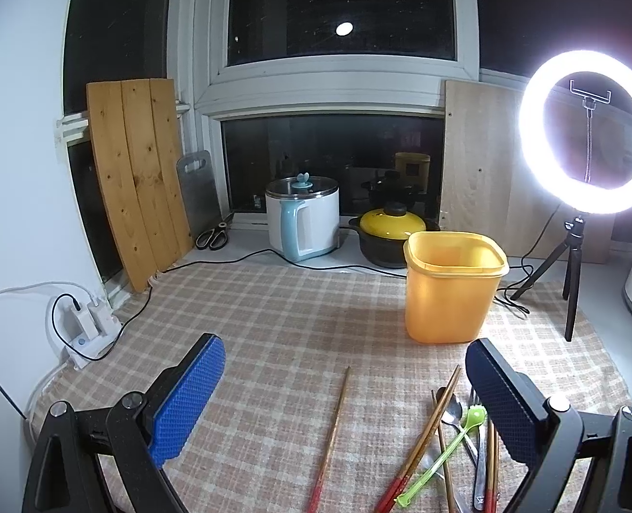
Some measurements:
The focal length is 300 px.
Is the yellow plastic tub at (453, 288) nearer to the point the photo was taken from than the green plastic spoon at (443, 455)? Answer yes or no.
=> no
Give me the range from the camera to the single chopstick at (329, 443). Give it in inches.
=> Roughly 11.3 inches from the viewpoint.
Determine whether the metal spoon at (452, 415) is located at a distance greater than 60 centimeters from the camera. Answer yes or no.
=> no
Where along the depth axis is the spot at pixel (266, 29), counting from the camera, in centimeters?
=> That's 60.7 centimeters.
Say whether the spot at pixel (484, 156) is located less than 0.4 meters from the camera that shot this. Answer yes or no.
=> no
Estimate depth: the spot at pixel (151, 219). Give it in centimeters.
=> 59.8 centimeters from the camera.
